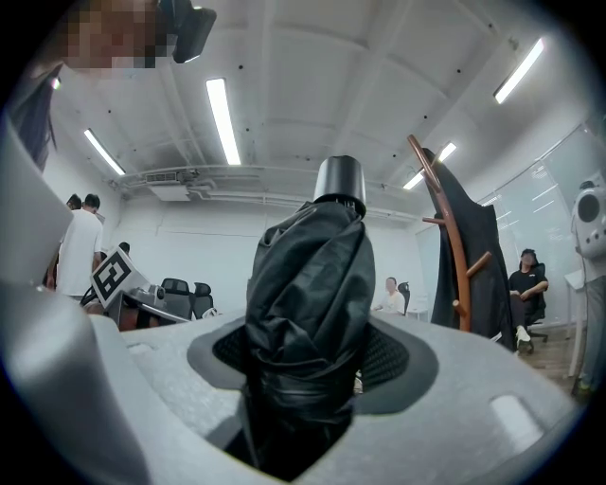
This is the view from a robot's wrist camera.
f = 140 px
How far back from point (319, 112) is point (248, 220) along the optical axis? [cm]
about 93 cm

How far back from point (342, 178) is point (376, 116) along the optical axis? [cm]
about 184 cm

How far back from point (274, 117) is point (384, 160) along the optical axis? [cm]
about 81 cm

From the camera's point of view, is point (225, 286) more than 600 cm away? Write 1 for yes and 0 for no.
0

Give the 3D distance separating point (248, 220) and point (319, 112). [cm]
about 247 cm

